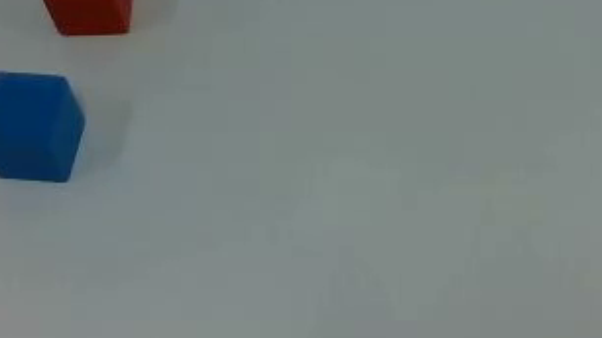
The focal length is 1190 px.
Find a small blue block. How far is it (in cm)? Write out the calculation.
Location: (28, 132)
Opposite edges: (24, 179), (32, 75)
Size in the image = √((32 - 24)² + (179 - 75)²) = 104 px
True size ≈ 4.0 cm
Depth = focal length × true size / size in the image = 1190 × 4.0 / 104 = 45.8 cm
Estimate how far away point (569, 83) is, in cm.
47.2
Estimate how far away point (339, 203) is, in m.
0.451
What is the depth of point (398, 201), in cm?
45.0
